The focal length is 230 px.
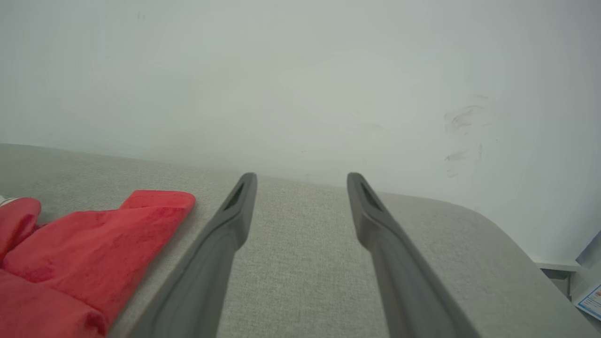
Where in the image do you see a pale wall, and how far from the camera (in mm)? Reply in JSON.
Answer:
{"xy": [301, 70], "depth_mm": 504}

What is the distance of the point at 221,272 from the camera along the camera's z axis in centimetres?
7.2

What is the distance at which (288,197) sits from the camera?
1.190 feet

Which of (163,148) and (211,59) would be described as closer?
(211,59)

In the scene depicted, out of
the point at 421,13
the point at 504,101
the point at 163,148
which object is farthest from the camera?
the point at 163,148

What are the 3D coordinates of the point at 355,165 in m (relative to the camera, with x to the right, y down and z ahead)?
(0.144, -0.005, 0.595)

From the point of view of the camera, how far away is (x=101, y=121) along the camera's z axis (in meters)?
0.613

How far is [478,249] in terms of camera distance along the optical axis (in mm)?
306

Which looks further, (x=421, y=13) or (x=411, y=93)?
(x=411, y=93)

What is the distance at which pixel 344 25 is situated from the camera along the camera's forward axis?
0.458 m

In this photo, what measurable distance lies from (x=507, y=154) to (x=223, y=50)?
0.716m

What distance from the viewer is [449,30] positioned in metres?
0.444

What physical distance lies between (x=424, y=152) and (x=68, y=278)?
25.10 inches

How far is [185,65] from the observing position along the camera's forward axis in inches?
20.60

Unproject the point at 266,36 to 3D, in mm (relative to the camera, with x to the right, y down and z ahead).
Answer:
(-69, -277, 481)

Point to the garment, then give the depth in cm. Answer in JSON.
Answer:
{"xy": [93, 235], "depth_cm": 20.6}

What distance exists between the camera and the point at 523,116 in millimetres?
501

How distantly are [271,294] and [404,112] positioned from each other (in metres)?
0.478

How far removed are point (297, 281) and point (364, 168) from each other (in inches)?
16.56
